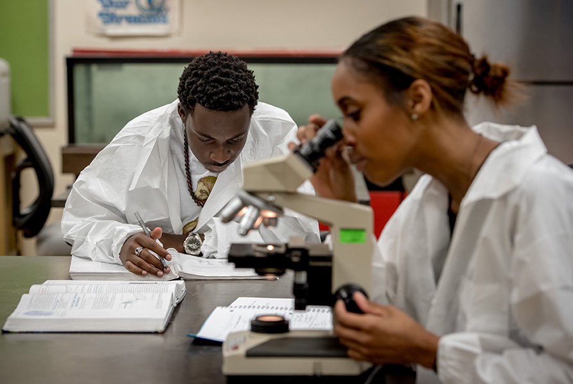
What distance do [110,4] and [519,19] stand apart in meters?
2.70

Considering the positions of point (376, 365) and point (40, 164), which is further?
point (40, 164)

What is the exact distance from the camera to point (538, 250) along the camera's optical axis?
844 millimetres

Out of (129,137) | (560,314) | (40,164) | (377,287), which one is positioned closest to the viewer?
(560,314)

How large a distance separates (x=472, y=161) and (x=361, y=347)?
40 centimetres

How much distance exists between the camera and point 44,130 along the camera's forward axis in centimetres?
415

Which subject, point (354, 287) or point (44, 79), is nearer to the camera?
point (354, 287)

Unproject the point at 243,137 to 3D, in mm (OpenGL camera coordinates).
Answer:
(-133, 171, -1770)

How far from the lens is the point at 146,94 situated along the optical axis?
3615mm

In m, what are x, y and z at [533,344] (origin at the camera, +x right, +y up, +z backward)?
(0.40, -0.25, -0.92)

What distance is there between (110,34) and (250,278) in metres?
3.03

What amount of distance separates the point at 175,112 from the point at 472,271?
50.3 inches

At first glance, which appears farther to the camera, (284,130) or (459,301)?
(284,130)

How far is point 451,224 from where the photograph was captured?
46.2 inches

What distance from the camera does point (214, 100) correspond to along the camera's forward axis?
5.47ft

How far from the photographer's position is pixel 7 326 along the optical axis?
1.16 meters

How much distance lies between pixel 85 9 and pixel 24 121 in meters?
1.26

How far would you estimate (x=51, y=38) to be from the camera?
404 centimetres

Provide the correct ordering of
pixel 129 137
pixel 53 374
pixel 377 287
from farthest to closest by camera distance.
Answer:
pixel 129 137
pixel 377 287
pixel 53 374

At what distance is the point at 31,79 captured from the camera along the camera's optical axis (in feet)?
13.5

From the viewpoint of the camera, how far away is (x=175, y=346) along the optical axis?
3.57ft

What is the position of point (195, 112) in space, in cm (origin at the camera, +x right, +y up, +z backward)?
(-27, 24, -172)

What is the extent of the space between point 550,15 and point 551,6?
0.04 meters
